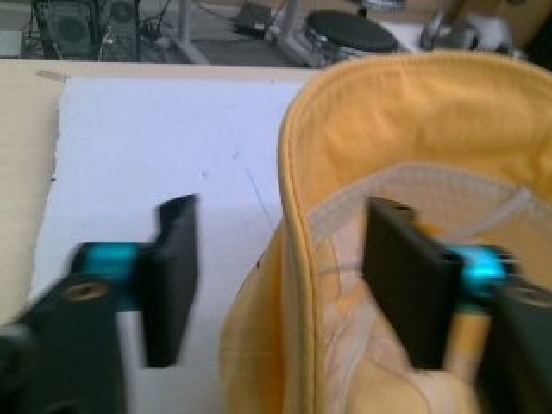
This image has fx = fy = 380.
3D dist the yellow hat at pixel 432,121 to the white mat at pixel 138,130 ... 0.216 metres
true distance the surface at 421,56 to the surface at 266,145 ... 0.168 metres
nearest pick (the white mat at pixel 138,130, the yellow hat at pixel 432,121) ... the yellow hat
